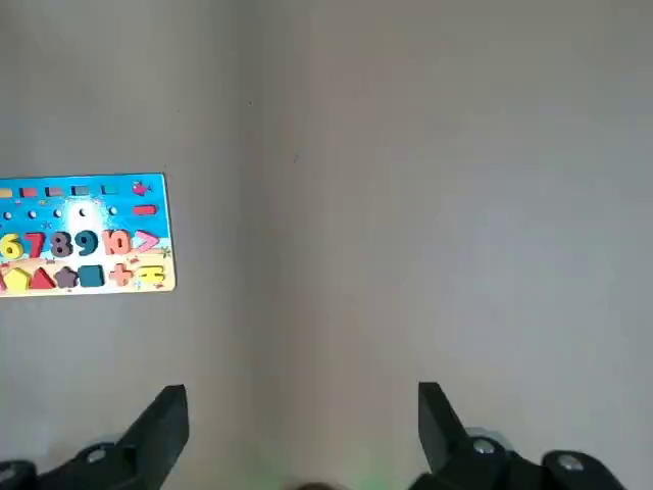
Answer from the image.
The spot at column 263, row 184 sits 23.1 inches from the camera.
The distance of the spot at column 607, row 63 from the spot at column 263, row 184 is about 20.6 inches.
The photo places the spot at column 53, row 46 at a depth of 21.7 inches.
The depth of the spot at column 607, row 63 is 22.1 inches.
The spot at column 53, row 46 and the spot at column 600, row 428 are 40.8 inches apart.
The real-world distance between the spot at column 551, row 188 and the spot at column 556, row 359 is approximately 11.0 inches.
Measured from the camera, the spot at column 556, row 359 is 25.2 inches away.
The estimated depth of the spot at column 600, row 428 from the camera is 26.1 inches.
